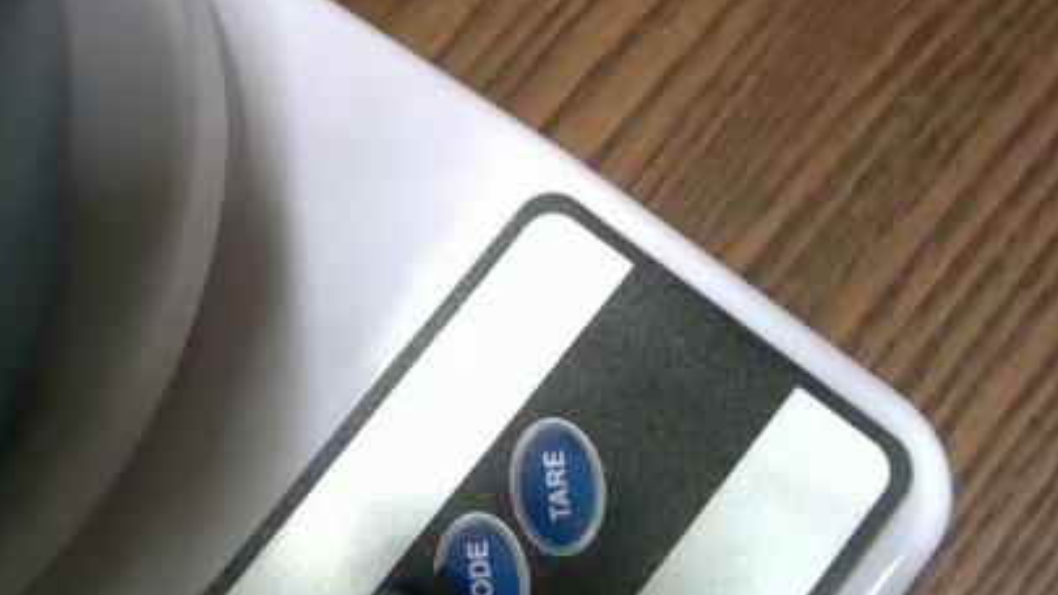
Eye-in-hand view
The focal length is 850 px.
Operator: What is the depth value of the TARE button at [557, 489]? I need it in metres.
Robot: About 0.100m.
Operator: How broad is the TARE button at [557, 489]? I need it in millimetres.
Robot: Maybe 11mm.
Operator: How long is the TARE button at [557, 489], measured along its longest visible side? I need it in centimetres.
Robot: I'd put the TARE button at [557, 489] at 1.6cm.
